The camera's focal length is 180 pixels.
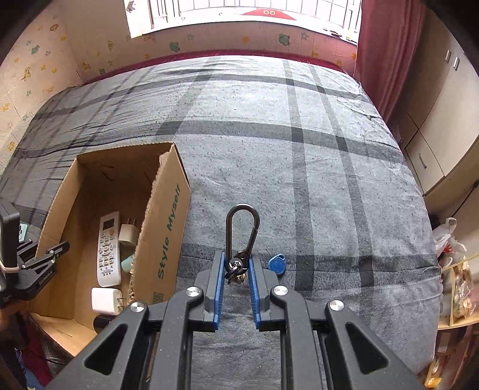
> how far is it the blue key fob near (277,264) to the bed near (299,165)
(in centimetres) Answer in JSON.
{"result_cm": 19.6}
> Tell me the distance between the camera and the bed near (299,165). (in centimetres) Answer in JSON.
{"result_cm": 33.8}
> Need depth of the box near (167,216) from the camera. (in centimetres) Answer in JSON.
{"result_cm": 21.6}
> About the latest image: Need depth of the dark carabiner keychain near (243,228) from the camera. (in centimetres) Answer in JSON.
{"result_cm": 28.0}
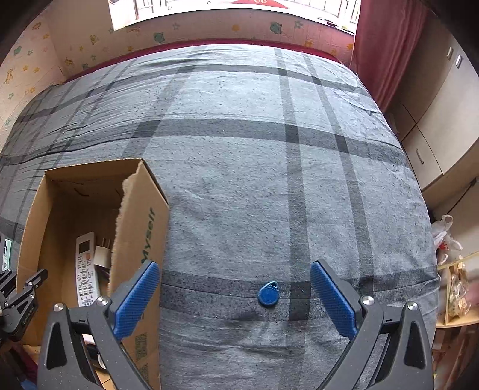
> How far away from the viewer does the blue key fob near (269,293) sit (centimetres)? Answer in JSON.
{"result_cm": 21.5}
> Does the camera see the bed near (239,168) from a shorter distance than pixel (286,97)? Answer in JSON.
{"result": true}
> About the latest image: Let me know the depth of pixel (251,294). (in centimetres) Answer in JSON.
{"result_cm": 21.6}
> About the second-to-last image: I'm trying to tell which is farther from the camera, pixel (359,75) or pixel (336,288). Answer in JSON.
{"result": "pixel (359,75)"}
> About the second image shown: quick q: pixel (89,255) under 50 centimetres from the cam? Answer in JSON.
{"result": true}
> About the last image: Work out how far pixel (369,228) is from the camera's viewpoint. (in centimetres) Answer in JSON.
{"result_cm": 24.9}
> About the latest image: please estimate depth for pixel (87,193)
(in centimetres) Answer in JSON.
{"result_cm": 22.8}
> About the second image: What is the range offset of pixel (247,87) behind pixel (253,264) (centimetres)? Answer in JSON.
{"result_cm": 17.2}
